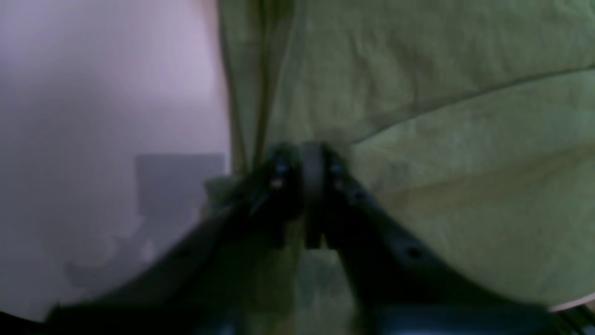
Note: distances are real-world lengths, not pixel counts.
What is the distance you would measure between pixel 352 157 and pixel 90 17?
142mm

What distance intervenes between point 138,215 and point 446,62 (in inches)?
7.10

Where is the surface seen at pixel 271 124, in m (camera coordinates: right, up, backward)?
(-0.015, 0.022, -0.121)

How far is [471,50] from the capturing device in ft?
0.368

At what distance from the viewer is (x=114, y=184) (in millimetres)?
141

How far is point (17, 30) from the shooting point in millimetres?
120

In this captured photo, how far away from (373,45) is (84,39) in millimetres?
138

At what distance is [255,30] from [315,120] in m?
0.048

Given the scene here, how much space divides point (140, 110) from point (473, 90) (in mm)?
164

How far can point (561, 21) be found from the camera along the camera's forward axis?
0.365 ft

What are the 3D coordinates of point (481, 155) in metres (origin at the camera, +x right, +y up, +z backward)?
(0.089, 0.007, -0.125)

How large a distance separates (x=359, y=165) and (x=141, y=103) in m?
0.115

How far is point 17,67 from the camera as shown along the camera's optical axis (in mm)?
125

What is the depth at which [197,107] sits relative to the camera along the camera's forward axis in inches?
5.04

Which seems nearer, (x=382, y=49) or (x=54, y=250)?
(x=382, y=49)

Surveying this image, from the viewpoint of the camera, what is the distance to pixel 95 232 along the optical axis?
0.491ft

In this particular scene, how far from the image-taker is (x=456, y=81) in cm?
11.7

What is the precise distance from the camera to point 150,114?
5.11 inches

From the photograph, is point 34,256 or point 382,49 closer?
point 382,49

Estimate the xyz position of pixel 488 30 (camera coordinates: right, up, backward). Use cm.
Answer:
(8.2, 6.2, -11.0)
